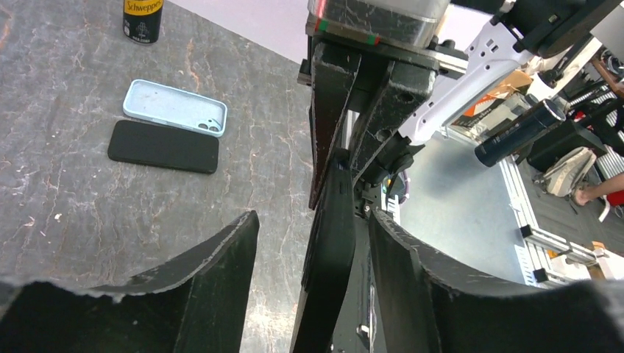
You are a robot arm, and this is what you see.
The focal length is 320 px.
- how far left or right do the fingers have to go to be in line with the case at (331, 265)
Tell me briefly.
- About 6 mm right, I think.
